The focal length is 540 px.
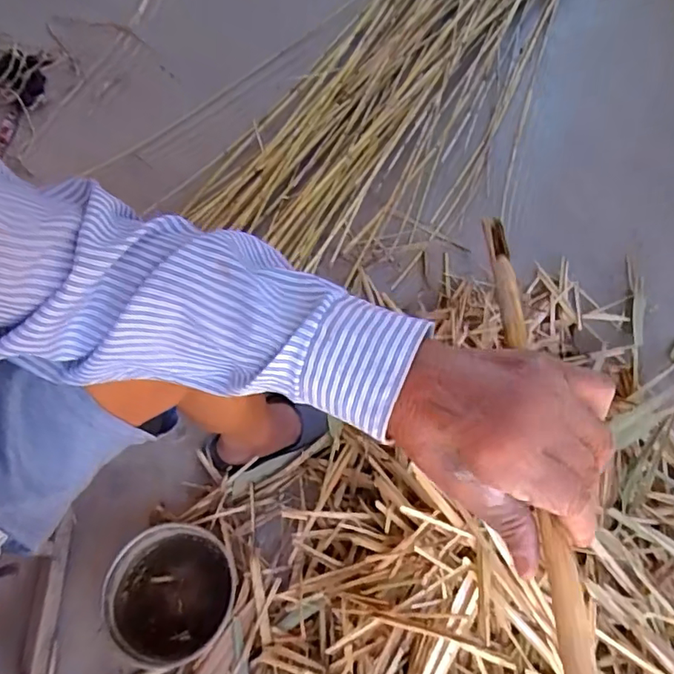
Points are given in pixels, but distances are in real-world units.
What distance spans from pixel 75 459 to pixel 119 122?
98.6 cm

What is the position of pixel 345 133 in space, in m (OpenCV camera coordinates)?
(0.019, -0.437, 1.157)

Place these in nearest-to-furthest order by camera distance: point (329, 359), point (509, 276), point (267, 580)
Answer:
point (329, 359) < point (509, 276) < point (267, 580)

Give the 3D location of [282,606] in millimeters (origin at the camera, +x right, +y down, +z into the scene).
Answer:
(-74, 365, 740)

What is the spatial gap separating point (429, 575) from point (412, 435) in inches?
16.13

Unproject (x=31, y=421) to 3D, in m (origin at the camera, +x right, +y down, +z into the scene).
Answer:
(-0.242, 0.067, 0.433)

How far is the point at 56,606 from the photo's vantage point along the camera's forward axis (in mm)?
731

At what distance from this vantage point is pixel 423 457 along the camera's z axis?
0.954ft

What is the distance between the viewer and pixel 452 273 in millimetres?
1037

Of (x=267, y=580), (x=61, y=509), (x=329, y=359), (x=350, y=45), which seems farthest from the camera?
(x=350, y=45)

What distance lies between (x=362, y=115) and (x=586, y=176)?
50.2cm

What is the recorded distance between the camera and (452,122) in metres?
1.15

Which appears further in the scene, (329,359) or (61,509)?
(61,509)

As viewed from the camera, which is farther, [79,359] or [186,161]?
[186,161]

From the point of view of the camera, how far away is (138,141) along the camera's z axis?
1.21m

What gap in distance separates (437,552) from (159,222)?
1.578ft

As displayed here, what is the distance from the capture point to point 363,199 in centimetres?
109.2

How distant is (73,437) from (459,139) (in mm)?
986

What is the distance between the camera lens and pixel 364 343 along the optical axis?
30.7 centimetres

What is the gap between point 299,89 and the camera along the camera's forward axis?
1185 millimetres

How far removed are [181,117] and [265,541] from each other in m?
0.92

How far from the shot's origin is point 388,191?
3.445 feet

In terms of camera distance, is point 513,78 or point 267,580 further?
point 513,78
